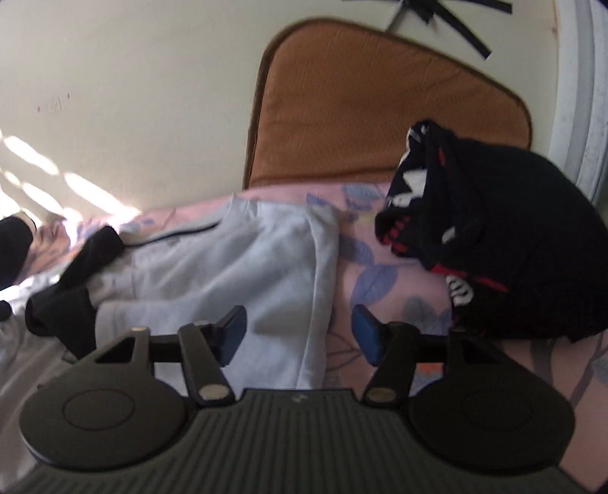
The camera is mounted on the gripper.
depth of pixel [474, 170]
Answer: Maybe 21.9 centimeters.
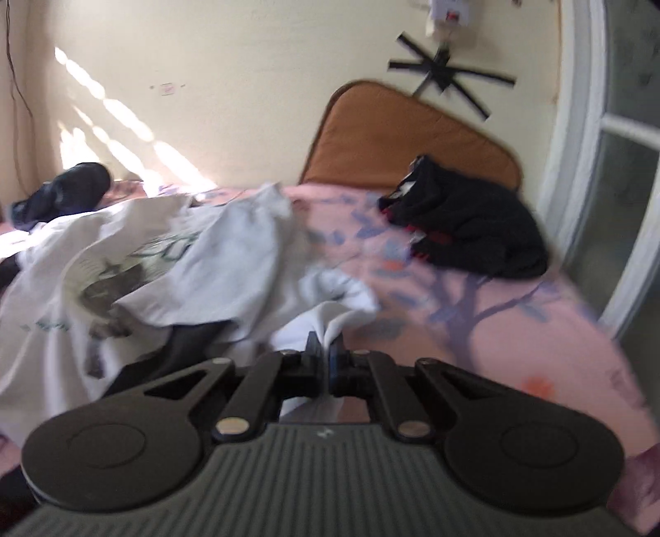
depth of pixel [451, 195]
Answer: Maybe 37.0 centimeters.
